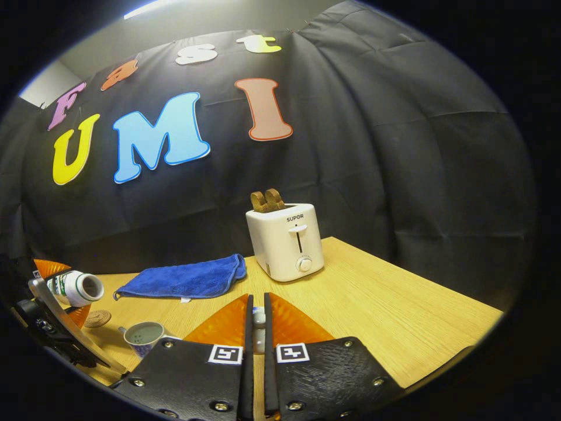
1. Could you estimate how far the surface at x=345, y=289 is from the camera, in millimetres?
292 millimetres.
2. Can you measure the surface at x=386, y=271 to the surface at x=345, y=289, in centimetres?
10 centimetres.
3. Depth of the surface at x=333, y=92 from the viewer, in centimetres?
58 centimetres.
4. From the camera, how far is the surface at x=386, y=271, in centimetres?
31 centimetres.
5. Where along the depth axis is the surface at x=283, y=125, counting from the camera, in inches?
25 inches.
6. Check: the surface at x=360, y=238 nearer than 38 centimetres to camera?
No.
